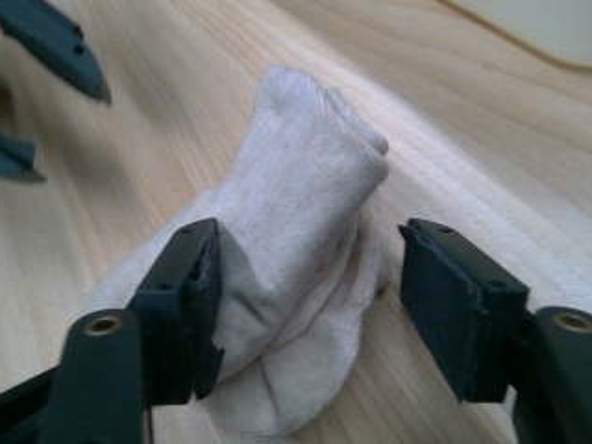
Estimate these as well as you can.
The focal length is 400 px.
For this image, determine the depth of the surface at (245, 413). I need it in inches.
3.5 in.

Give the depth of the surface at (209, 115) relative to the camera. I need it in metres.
0.161 m.

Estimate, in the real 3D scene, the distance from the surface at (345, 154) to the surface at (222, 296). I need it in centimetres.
4.0 cm.

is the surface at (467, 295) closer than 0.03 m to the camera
Nope.

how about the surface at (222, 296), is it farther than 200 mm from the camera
Nope.

